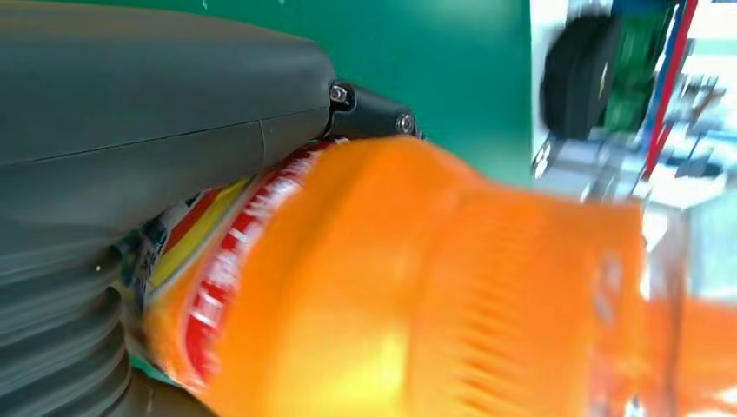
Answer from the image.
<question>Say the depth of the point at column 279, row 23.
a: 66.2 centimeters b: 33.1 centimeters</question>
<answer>b: 33.1 centimeters</answer>
